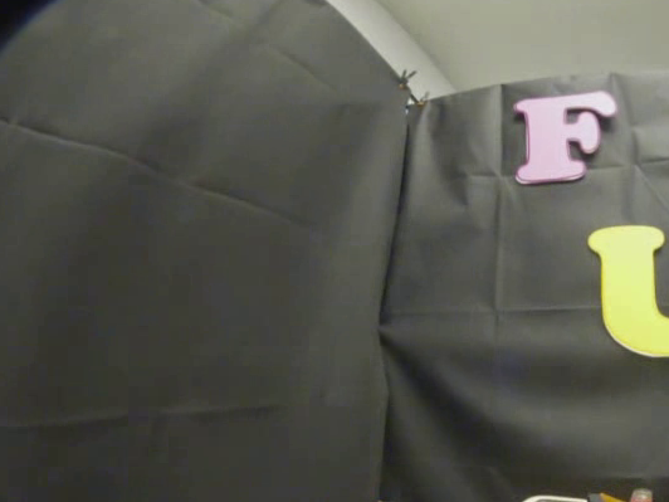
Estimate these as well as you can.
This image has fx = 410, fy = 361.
Work out how far the point at (413, 263) is from the camera's viewpoint. Use m.

1.022

How far is it from the point at (191, 165) over to the point at (644, 423)? Use m.

1.035

Who's farther from the camera here, the point at (428, 378) or the point at (644, 423)?

point at (428, 378)

In this picture, how far from the camera is the point at (146, 334)? Use m.

0.576

closest to cam between the point at (191, 165) and the point at (464, 181)?

point at (191, 165)

distance from camera to the point at (225, 161)? Use m.

0.745

So how far is the point at (464, 181) from the point at (428, 378)? Use m.

0.609

